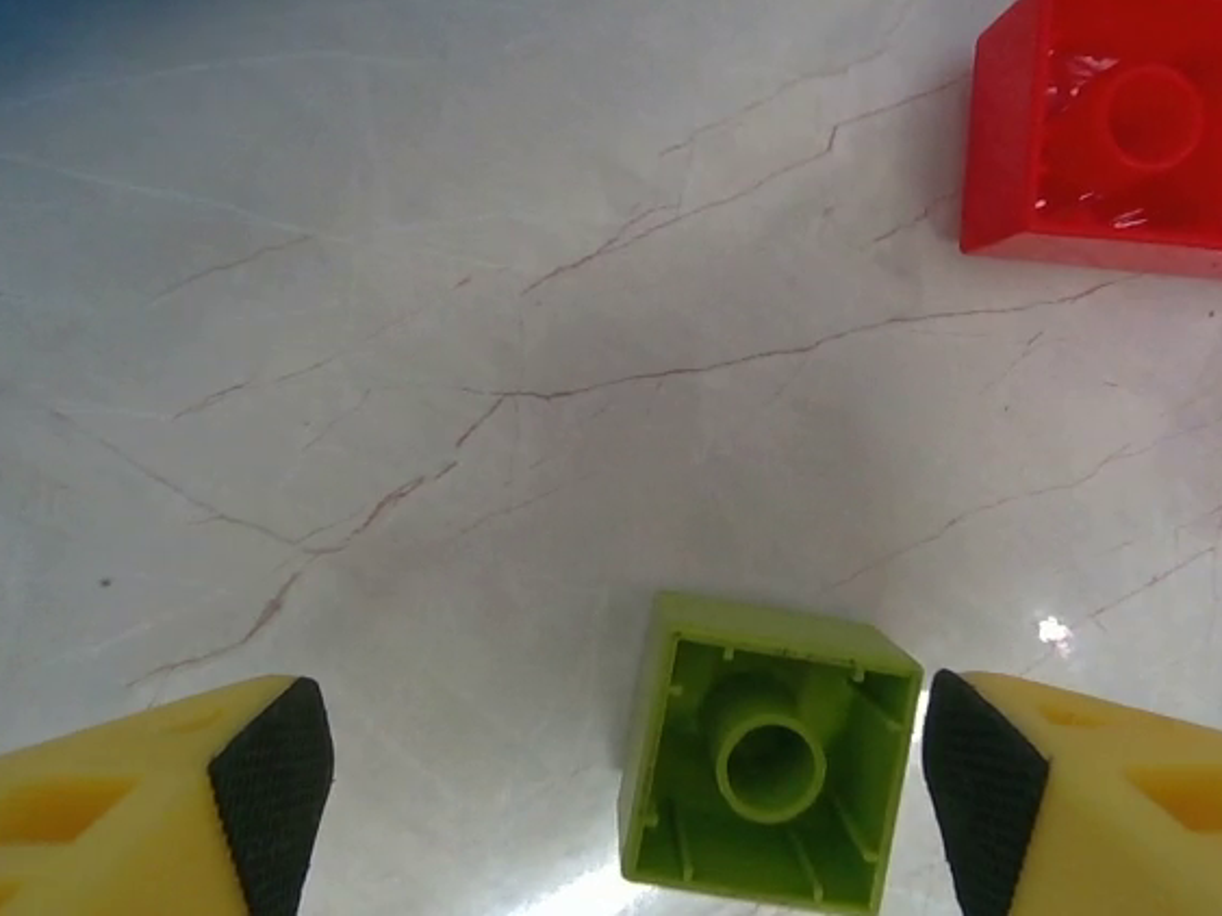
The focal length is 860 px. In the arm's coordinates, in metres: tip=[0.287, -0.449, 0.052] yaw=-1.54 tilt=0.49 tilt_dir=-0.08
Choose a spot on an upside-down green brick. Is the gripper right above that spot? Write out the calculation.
Upside-down green brick: pixel (767, 773)
Where the gripper would land: (612, 646)
Offset right in the image ≈ 0.020 m
Offset up in the image ≈ -0.014 m
Image right, in the arm's axes = (cos(yaw), sin(yaw)) = (cos(-1.54), sin(-1.54)) = (0.031, -1.000)
Image up, in the arm's axes = (-sin(yaw), cos(yaw)) = (1.000, 0.031)
Move = offset right × image right + offset up × image up = 0.020 × (0.031, -1.000) + (-0.014) × (1.000, 0.031) = (-0.013, -0.020) m
Goal = tip + move = (0.287, -0.449) + (-0.013, -0.020) = (0.274, -0.469) m
Distance to move = √((-0.013)² + (-0.020)²) = 0.024 m
Lined up (within 0.02 m)? 0.024 ≥ 0.02, so no
